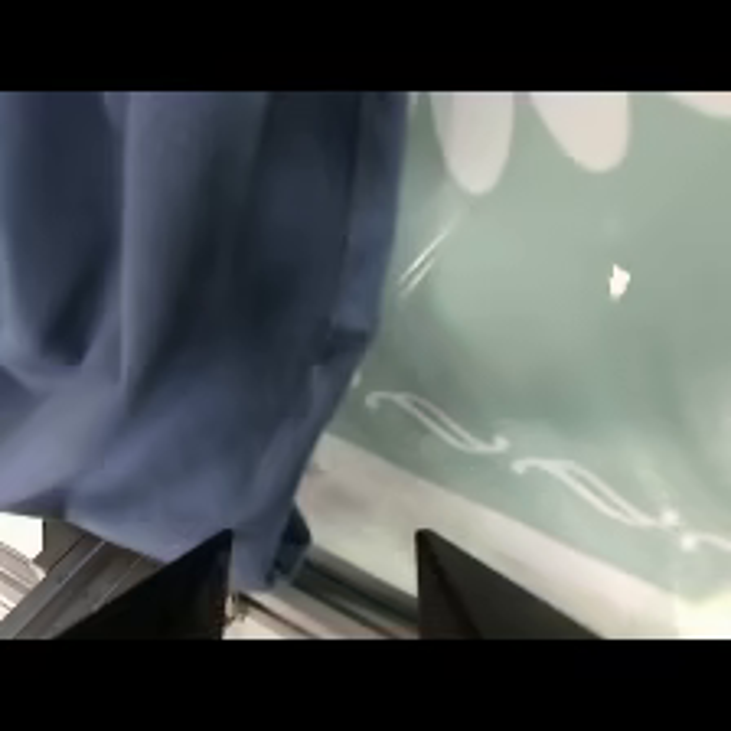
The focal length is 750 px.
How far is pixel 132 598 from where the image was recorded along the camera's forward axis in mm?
146

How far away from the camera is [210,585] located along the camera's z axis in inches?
6.56

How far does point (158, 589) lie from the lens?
0.151 m

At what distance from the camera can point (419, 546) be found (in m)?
0.190

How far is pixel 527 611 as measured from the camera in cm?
14.3

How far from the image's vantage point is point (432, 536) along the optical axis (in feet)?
0.621

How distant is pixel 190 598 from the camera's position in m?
0.150
